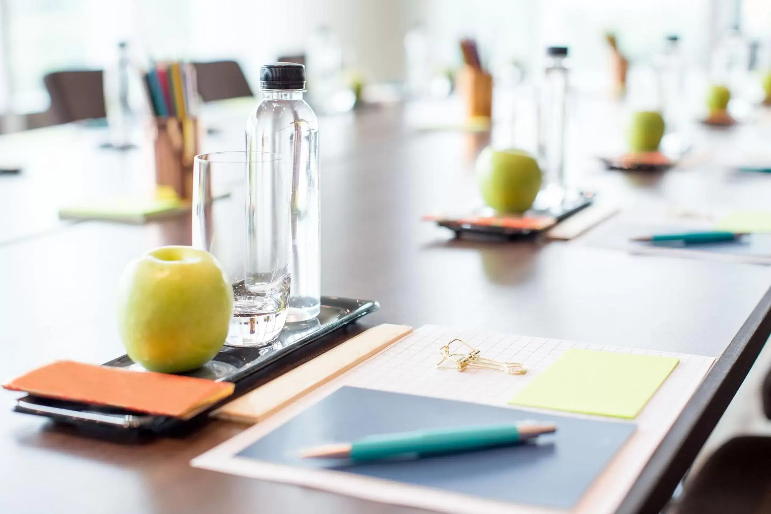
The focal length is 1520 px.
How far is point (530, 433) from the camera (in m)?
0.813
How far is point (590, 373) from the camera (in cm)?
92.4
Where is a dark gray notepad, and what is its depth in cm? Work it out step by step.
Pixel: (454, 473)
Opposite edges: (244, 448), (605, 461)
Apparent span = sqrt((605 - 244)^2 + (461 - 448)^2) = 361 px
Physical span: about 19.3 cm
Depth = focal length * physical span / apparent span = 1520 * 19.3 / 361 = 81.3 cm
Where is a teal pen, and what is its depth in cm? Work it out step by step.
Pixel: (432, 442)
Opposite edges: (300, 454), (554, 428)
Apparent span = sqrt((554 - 300)^2 + (454 - 428)^2) = 255 px
Physical span: about 13.4 cm
Depth = focal length * physical span / apparent span = 1520 * 13.4 / 255 = 79.9 cm
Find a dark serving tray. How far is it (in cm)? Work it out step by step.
Pixel: (217, 371)
Opposite edges: (17, 411), (378, 306)
Apparent span = sqrt((378 - 17)^2 + (411 - 306)^2) = 376 px
Physical span: about 22.5 cm
Depth = focal length * physical span / apparent span = 1520 * 22.5 / 376 = 91.0 cm
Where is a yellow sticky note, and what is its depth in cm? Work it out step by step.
Pixel: (598, 383)
Opposite edges: (510, 401), (674, 367)
Apparent span = sqrt((674 - 510)^2 + (401 - 367)^2) = 167 px
Physical span: about 9.9 cm
Depth = focal length * physical span / apparent span = 1520 * 9.9 / 167 = 90.1 cm
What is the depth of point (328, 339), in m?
1.000
